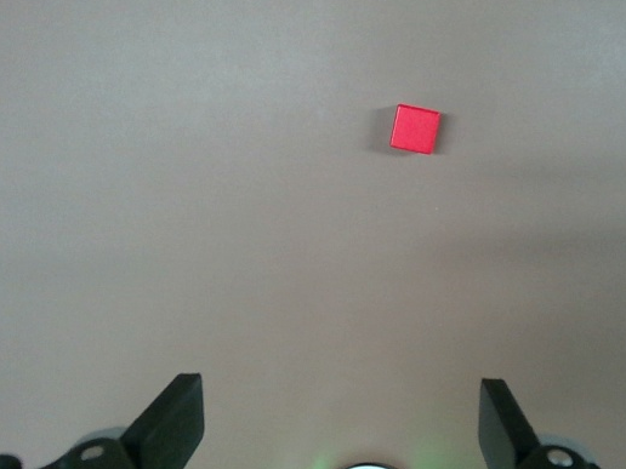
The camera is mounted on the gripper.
Report the horizontal and vertical correction that brings the gripper in line with the red block. In cm, please. Positive means left and up. -> -6.0, 14.1
What distance along the pointing axis separates the jaws from the red block (cm)? -> 40.0
